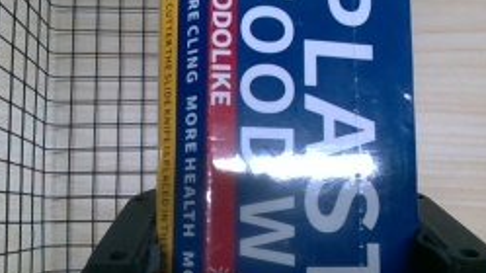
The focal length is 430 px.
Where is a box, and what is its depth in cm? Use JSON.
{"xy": [287, 215], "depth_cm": 8.0}
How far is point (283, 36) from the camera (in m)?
0.085
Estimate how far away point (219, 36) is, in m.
0.084
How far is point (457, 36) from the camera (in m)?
0.247
